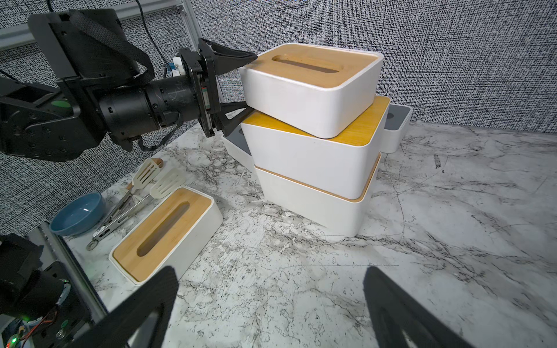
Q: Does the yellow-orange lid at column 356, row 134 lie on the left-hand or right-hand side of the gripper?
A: right
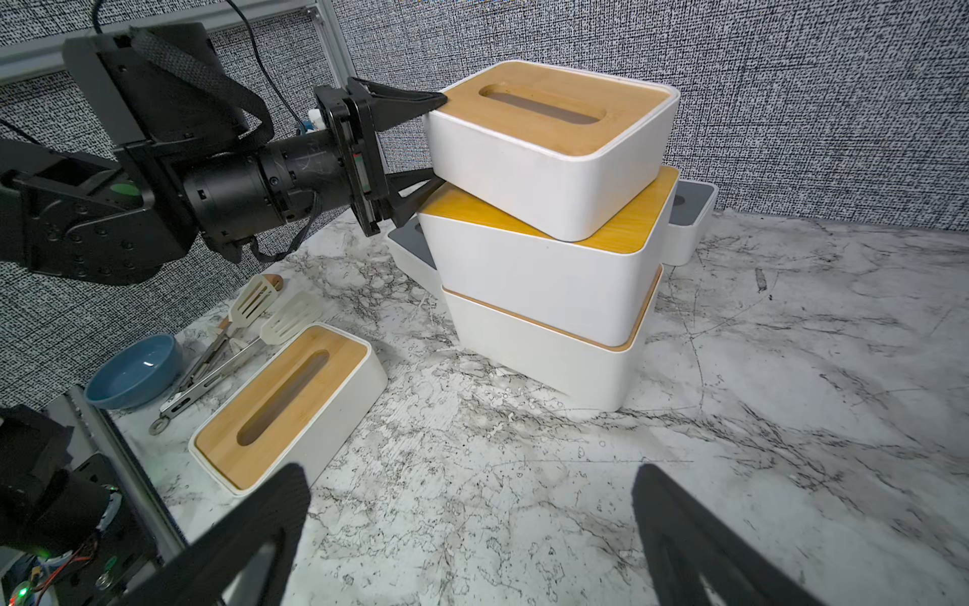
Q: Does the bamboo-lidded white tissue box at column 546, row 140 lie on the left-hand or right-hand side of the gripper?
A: right
